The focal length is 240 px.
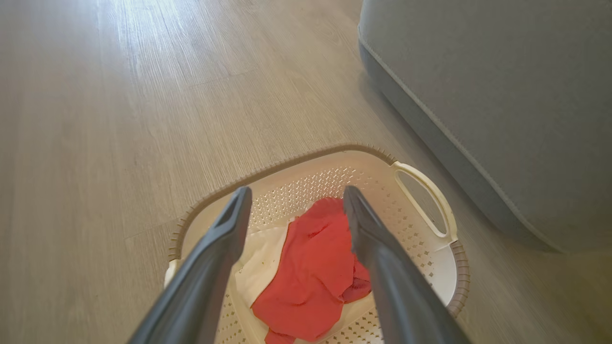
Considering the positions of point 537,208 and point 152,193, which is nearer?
point 537,208

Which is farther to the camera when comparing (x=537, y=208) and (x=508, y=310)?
(x=508, y=310)

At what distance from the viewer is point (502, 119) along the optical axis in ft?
1.00

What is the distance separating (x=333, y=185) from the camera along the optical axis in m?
0.38

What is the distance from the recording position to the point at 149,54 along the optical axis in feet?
2.02

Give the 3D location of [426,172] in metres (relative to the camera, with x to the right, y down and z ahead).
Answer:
(0.263, 0.016, 0.500)

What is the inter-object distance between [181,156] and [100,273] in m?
0.23

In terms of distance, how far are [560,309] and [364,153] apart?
462 mm

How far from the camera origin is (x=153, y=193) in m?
0.43

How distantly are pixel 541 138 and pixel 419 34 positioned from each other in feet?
0.75

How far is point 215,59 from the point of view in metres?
0.62

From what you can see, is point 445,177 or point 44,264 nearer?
point 44,264

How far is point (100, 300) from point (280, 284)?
28.4 cm

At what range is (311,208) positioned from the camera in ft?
1.25

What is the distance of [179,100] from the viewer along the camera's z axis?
1.782 feet

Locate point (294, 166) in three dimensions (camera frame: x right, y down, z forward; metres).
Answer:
(-0.012, 0.002, 0.309)

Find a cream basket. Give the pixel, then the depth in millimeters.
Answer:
(421, 249), 308 millimeters

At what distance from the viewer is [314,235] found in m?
0.35

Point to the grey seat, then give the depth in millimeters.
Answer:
(502, 95), 294 millimeters
